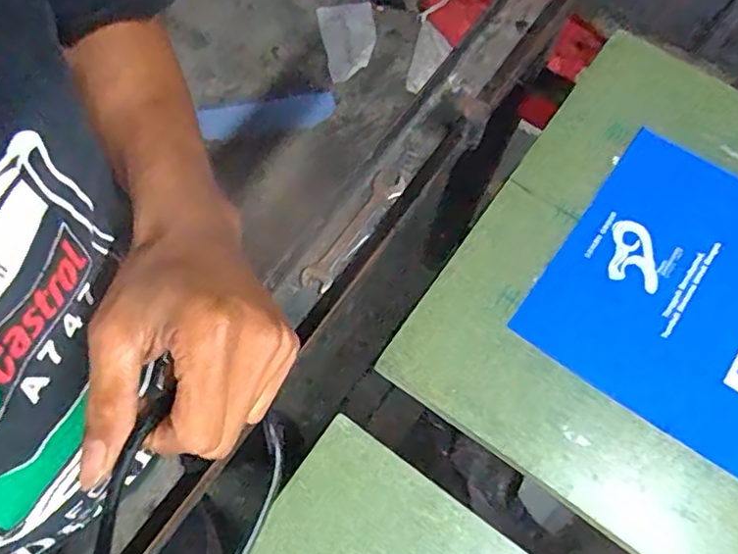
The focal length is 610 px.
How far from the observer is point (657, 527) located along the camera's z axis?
1.647ft

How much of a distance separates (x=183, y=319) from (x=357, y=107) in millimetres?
1360

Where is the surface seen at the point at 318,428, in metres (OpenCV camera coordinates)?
(-0.044, 0.128, 0.515)

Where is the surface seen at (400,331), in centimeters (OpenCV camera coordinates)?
(2.6, 4.8, 54.1)

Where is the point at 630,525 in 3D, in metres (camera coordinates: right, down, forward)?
(0.206, 0.196, 0.500)

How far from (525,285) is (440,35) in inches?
47.06

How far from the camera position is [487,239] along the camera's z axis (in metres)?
0.586

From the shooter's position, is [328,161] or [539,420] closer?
[539,420]

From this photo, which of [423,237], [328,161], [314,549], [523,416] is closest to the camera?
[314,549]

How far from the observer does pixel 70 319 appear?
0.277 meters

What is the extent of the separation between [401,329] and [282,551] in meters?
0.205

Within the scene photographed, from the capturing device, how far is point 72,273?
0.883ft

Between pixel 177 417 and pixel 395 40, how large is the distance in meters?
1.561

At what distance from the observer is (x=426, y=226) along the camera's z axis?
584mm

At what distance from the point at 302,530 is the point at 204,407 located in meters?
0.298

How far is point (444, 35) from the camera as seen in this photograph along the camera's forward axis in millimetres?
1577

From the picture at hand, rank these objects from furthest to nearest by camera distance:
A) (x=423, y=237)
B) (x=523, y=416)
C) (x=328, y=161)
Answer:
(x=328, y=161) → (x=423, y=237) → (x=523, y=416)

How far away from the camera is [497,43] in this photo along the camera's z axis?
65.5 cm

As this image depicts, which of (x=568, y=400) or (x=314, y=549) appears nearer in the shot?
(x=314, y=549)

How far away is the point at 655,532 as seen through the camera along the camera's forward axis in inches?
19.68

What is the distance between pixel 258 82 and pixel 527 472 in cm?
135.9

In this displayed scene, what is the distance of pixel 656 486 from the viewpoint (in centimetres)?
51.2

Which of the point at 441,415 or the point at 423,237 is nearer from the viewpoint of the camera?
the point at 441,415
